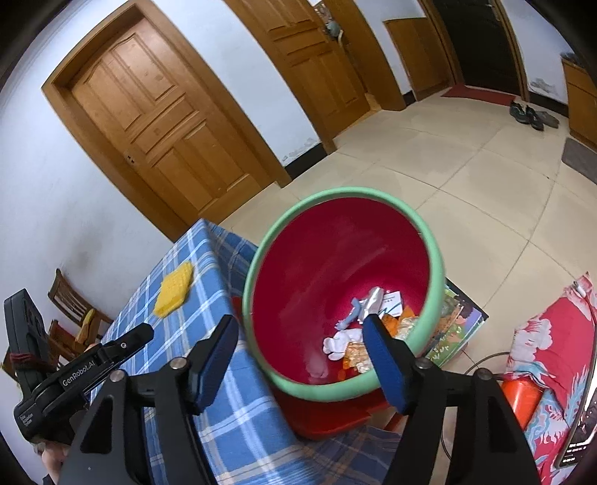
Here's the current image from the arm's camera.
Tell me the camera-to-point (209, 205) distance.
Looking through the camera, point (209, 205) is about 170.4 centimeters away.

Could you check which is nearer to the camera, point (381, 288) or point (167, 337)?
The nearer to the camera, of point (381, 288) and point (167, 337), is point (167, 337).

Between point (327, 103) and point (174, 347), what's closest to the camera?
Of point (327, 103) and point (174, 347), the lower depth value goes to point (174, 347).

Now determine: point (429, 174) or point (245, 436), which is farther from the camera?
When point (429, 174) and point (245, 436) are compared by camera distance, the farther is point (429, 174).

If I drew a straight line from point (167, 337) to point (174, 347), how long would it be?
The distance separating point (167, 337) and point (174, 347) is roughly 3.4 centimeters.

